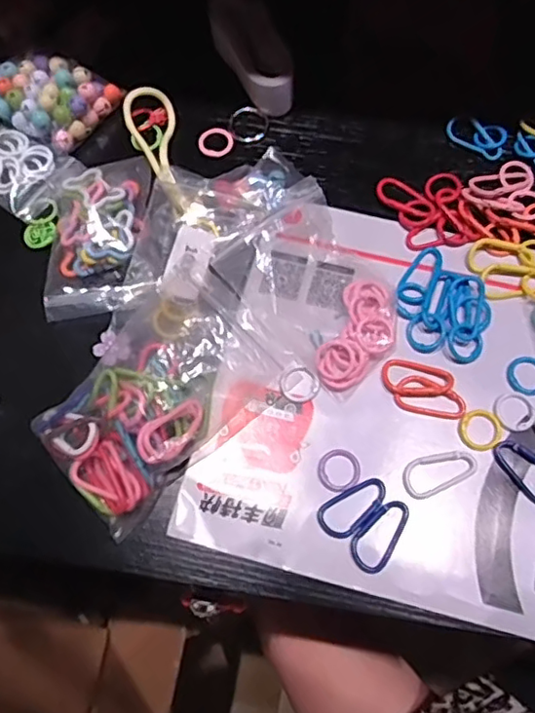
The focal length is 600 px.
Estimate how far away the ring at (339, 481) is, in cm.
36.5
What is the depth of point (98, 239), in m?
0.397
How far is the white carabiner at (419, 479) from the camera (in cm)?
36.1
